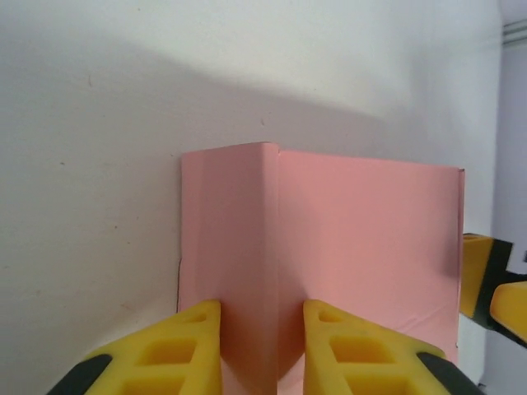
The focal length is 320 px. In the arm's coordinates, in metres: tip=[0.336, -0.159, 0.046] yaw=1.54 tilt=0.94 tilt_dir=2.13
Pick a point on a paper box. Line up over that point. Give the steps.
Paper box: at (362, 222)
Spot straight below the gripper: (267, 317)
Error right in the image: about 0.039 m
Error up in the image: about 0.026 m
Image right, in the arm's axes = (cos(yaw), sin(yaw)) = (cos(1.54), sin(1.54)) = (0.031, 1.000)
Image up, in the arm's axes = (-sin(yaw), cos(yaw)) = (-1.000, 0.031)
Move = error right * image right + error up * image up = 0.039 * (0.031, 1.000) + 0.026 * (-1.000, 0.031) = (-0.025, 0.040) m
New position = tip + move = (0.336, -0.159) + (-0.025, 0.040) = (0.311, -0.119) m
Distance to move = sqrt((-0.025)^2 + 0.040^2) = 0.047 m
Lined up to begin with (within 0.02 m)? 0.047 >= 0.02, so no
